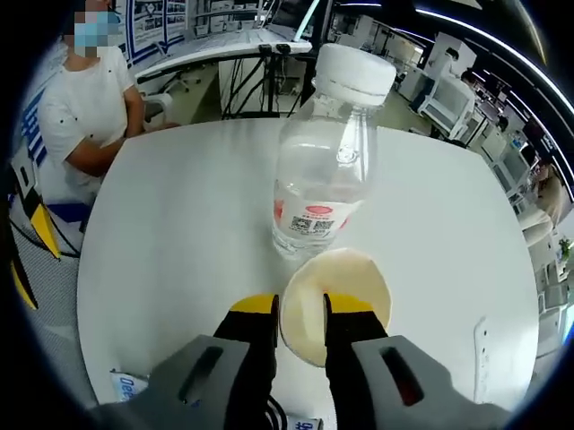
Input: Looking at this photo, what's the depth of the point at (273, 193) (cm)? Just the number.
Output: 22.5
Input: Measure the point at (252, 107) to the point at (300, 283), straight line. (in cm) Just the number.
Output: 173.9
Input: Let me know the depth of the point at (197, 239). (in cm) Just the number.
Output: 18.0
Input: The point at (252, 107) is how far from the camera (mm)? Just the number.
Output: 1503
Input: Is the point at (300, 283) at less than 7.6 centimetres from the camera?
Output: Nope
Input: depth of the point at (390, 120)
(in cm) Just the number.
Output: 201.9
